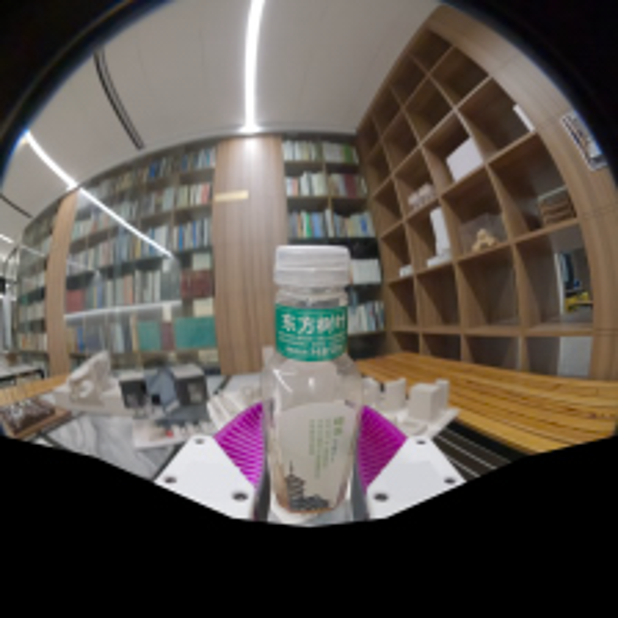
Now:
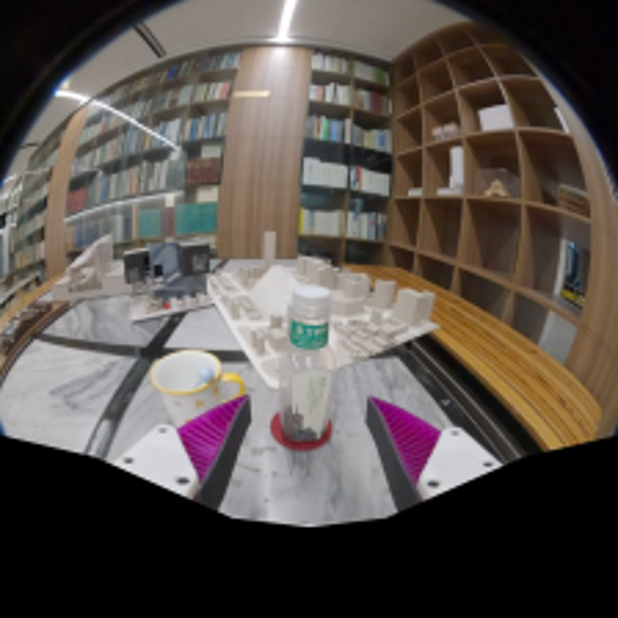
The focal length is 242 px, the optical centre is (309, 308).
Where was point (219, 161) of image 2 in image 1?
[209, 273]
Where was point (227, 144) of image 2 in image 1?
[216, 254]
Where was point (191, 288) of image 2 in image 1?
[193, 416]
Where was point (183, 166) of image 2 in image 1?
[175, 279]
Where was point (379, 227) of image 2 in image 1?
[378, 316]
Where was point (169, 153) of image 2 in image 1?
[161, 262]
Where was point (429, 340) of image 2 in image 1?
[451, 427]
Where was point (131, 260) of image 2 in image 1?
[127, 386]
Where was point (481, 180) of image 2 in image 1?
[466, 236]
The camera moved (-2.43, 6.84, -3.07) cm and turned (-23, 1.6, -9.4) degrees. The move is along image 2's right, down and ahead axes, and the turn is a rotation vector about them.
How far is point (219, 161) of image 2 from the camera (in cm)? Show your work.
Same point in image 1: (209, 273)
Lens distortion: too large to triangulate
Depth: about 184.3 cm
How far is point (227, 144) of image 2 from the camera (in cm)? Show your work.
Same point in image 1: (216, 254)
Lens distortion: too large to triangulate
Depth: about 178.1 cm
